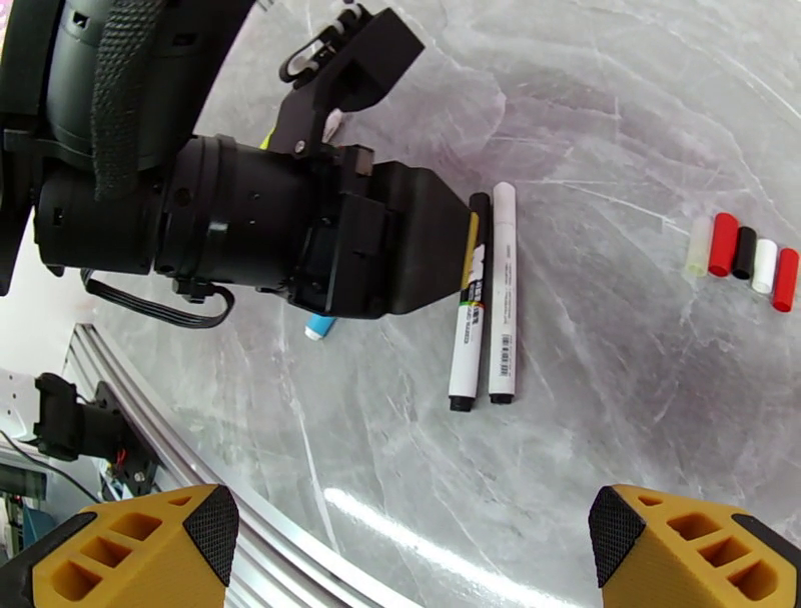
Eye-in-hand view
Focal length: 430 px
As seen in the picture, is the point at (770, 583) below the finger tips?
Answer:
Yes.
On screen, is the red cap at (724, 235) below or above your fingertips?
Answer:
Above.
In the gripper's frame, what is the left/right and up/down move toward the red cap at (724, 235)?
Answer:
Right by 7.5 in / up by 1.2 in.
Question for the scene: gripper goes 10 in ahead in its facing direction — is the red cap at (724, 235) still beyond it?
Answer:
No.
